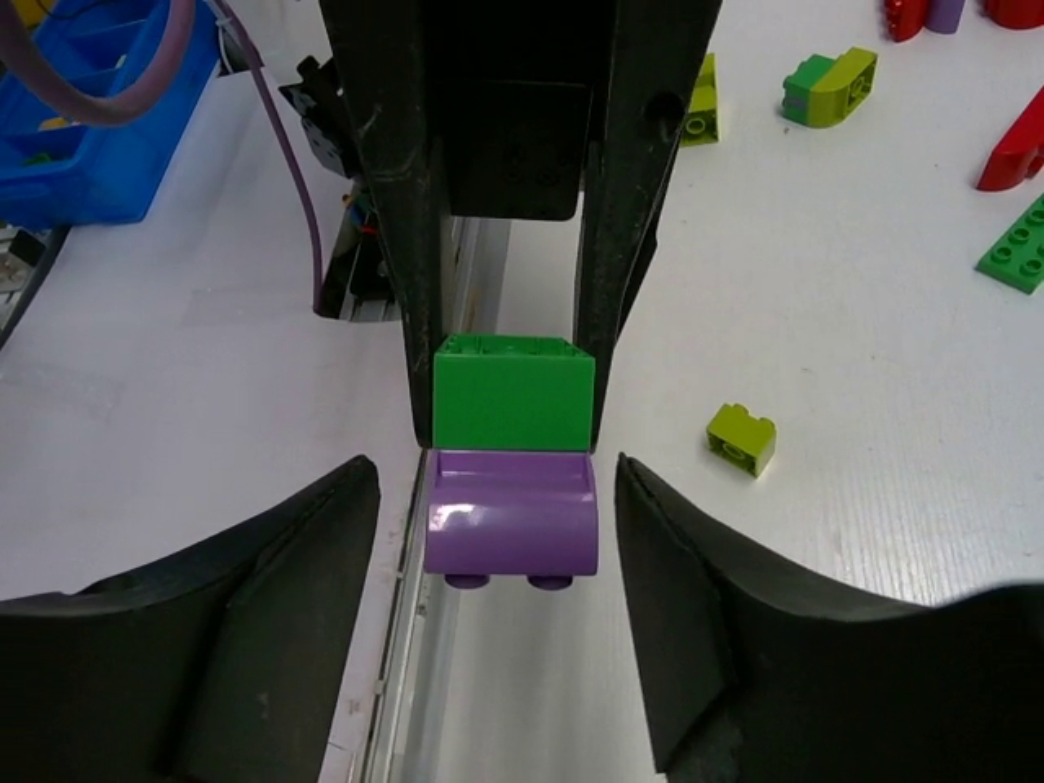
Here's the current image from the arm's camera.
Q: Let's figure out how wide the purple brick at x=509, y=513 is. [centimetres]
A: approximately 3.1 cm
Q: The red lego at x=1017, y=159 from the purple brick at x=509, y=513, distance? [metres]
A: approximately 0.420 m
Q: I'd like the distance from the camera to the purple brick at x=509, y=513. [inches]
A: approximately 4.6 in
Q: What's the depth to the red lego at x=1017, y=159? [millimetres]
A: approximately 371 mm
